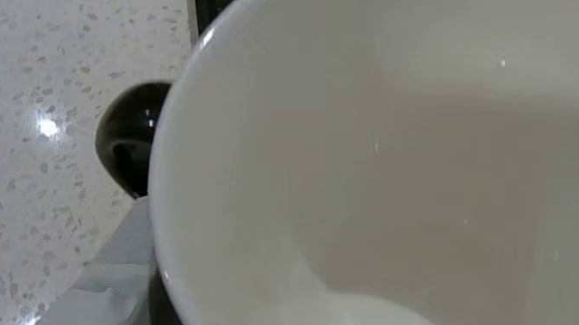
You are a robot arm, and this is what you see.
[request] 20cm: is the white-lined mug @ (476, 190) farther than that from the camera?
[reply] no
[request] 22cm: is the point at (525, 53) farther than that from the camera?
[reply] no
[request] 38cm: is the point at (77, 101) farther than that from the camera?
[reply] no
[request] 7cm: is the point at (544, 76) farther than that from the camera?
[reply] yes
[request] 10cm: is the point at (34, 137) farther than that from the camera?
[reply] yes
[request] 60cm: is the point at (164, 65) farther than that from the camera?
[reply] no
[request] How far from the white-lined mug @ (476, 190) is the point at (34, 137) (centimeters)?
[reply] approx 18.1cm
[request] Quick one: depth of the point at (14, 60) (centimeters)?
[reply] Maybe 26.4cm.
